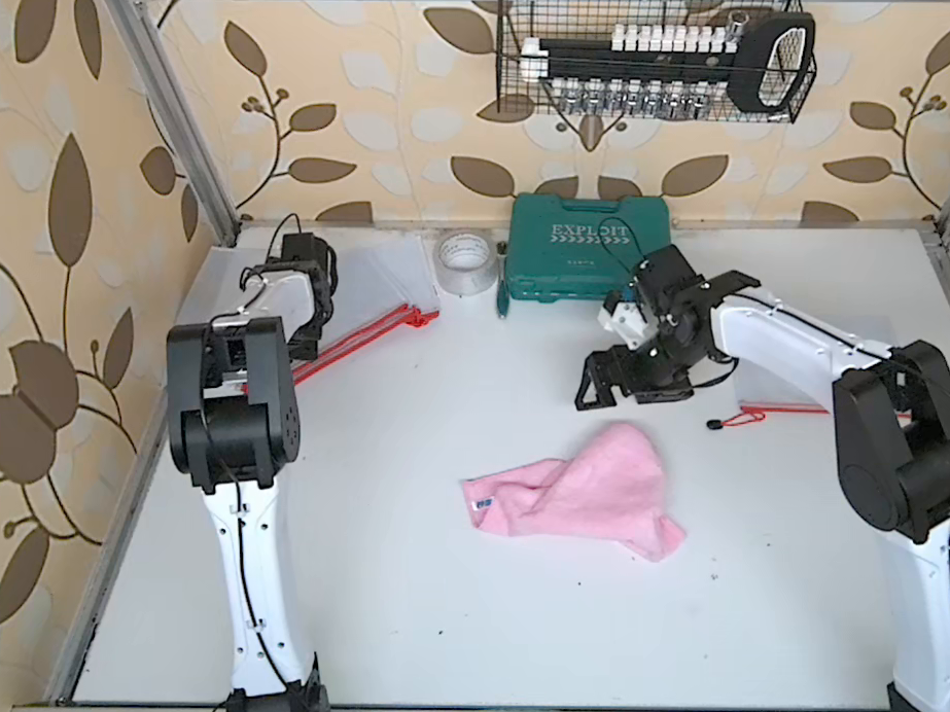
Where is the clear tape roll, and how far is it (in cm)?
(465, 262), 117.8 cm
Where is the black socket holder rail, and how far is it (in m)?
(662, 69), 0.857 m
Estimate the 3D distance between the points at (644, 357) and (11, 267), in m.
0.679
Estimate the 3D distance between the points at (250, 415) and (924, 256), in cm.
103.5
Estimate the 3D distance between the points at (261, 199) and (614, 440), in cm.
70.9
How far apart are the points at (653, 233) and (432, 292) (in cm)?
35.5
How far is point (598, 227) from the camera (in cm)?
115.9
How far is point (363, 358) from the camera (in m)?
1.062
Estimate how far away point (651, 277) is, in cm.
85.6
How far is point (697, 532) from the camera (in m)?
0.913
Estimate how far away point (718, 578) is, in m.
0.876
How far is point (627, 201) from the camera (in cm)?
120.4
